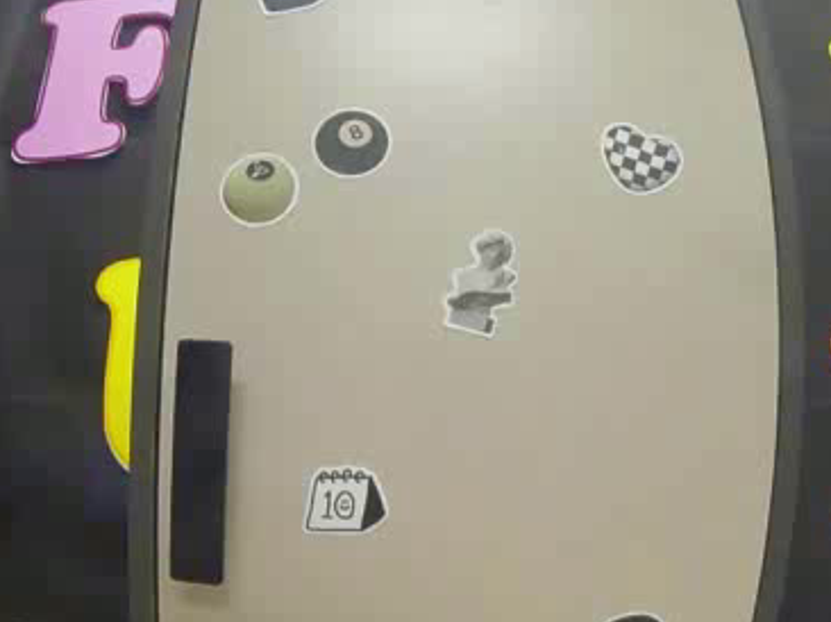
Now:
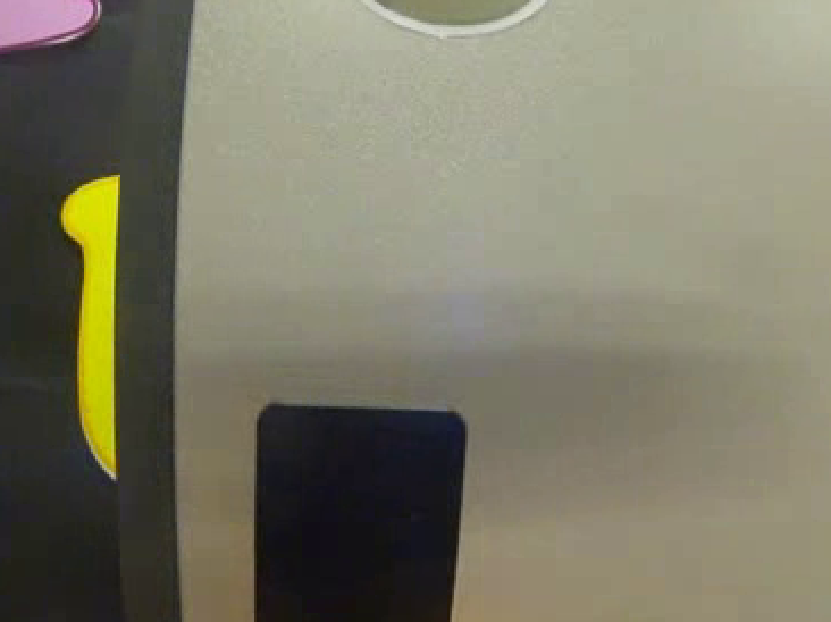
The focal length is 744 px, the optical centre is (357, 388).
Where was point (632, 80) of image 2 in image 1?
[316, 236]
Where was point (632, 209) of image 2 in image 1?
[310, 284]
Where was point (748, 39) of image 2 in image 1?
[370, 212]
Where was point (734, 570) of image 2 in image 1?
[358, 421]
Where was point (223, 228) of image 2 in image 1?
[171, 293]
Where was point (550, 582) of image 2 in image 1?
[280, 419]
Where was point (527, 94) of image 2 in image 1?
[275, 244]
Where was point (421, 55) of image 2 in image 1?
[240, 232]
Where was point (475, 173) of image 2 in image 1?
[255, 274]
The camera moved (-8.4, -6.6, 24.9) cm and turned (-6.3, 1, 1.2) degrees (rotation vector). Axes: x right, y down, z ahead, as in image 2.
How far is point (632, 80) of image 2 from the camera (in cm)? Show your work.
In image 1: (316, 236)
Lens distortion: too large to triangulate
Estimated depth ≈ 12.6 cm
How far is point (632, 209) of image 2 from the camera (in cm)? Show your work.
In image 1: (310, 284)
Lens distortion: too large to triangulate
Estimated depth ≈ 12.8 cm
